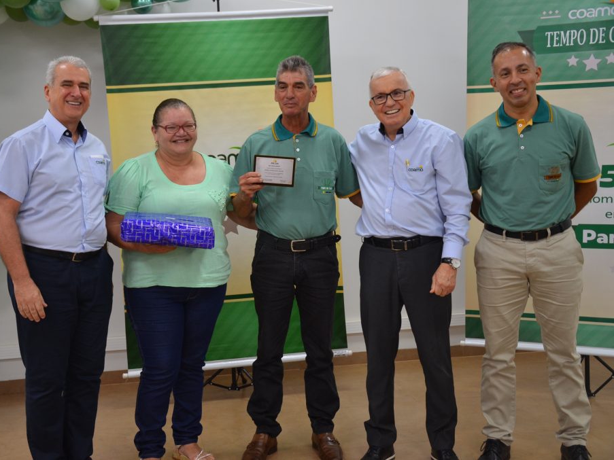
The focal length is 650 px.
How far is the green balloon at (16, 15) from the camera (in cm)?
411.3
